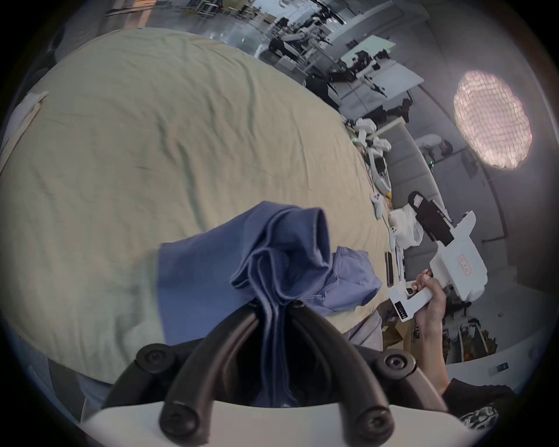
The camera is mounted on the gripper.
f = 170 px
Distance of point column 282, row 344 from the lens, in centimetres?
7.8cm
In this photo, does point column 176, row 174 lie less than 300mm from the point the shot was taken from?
Yes
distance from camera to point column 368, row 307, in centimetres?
47.6cm
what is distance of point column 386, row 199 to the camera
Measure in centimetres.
88.3cm
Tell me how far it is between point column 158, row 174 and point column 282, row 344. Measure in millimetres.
256mm
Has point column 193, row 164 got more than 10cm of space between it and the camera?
Yes
